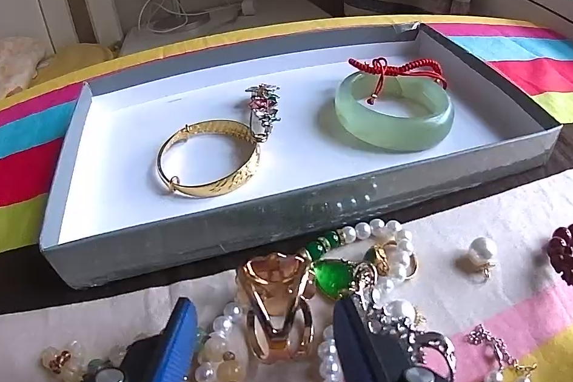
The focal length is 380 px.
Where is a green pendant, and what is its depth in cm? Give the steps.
Pixel: (332, 274)
Opposite edges: (327, 298), (335, 258)
Apparent span = sqrt((335 - 327)**2 + (298 - 258)**2) = 41 px
Real span ~ 1.7 cm
Distance = focal length * real span / apparent span = 380 * 1.7 / 41 = 15.8 cm
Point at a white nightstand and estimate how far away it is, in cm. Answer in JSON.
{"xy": [274, 9], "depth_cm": 86.6}
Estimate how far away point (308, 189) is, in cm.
15.1
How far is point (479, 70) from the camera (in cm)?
23.3
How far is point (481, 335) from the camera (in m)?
0.130
